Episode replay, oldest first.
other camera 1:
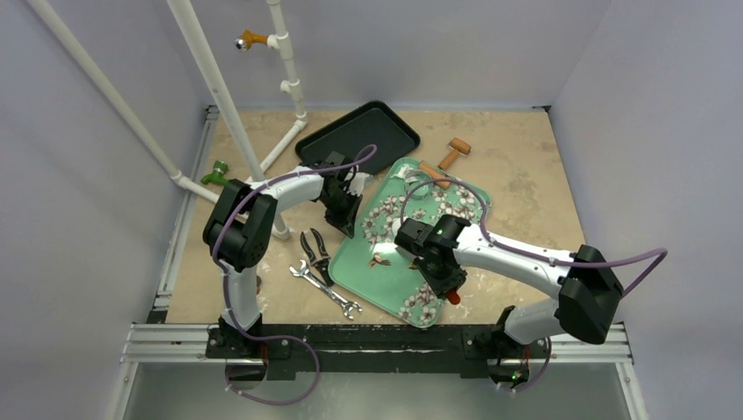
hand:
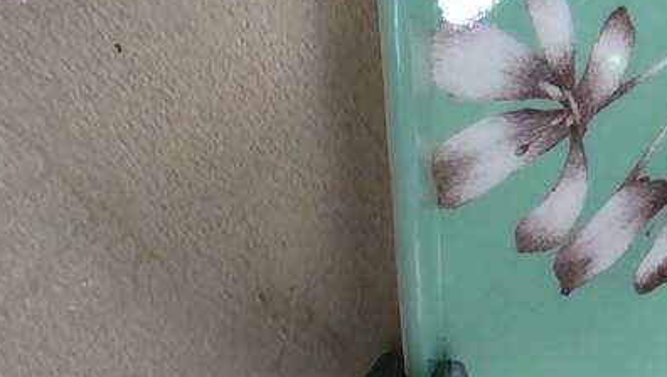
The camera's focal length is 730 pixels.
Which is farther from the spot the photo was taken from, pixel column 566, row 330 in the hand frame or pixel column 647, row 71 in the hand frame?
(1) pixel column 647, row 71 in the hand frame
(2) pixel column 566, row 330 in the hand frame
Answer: (2) pixel column 566, row 330 in the hand frame
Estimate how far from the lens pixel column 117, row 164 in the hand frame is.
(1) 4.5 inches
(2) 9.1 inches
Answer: (1) 4.5 inches
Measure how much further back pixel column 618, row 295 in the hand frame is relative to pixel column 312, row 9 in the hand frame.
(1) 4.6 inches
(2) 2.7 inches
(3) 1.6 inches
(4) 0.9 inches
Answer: (3) 1.6 inches
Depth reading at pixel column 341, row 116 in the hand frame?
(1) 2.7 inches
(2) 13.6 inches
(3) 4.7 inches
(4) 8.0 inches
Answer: (3) 4.7 inches
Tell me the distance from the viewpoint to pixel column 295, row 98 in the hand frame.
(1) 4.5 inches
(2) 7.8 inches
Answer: (1) 4.5 inches
